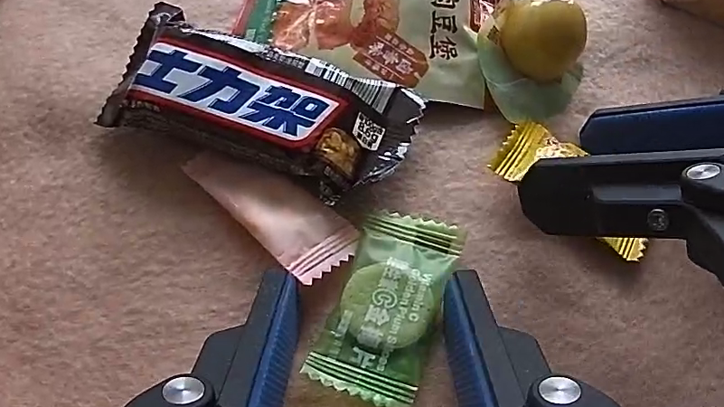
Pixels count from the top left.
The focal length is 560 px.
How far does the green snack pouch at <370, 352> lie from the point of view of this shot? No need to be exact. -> ~114 mm
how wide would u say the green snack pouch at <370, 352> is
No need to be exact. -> ~21 mm
